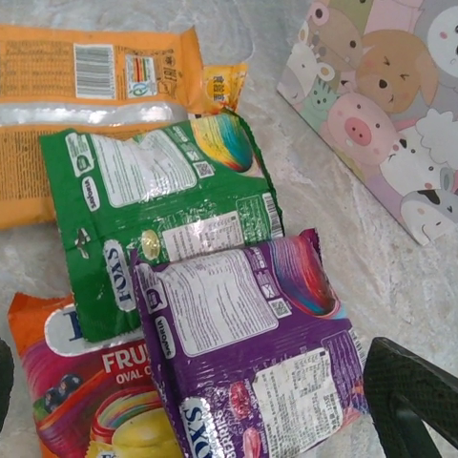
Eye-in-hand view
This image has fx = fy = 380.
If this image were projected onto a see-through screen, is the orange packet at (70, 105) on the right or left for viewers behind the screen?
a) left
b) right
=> b
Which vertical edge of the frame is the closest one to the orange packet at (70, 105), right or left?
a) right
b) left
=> b
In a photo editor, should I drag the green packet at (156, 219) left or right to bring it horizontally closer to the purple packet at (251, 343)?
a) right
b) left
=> a
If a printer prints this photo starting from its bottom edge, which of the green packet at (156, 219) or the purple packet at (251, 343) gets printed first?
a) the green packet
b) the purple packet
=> b
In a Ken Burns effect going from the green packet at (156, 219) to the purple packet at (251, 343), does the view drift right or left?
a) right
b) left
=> a
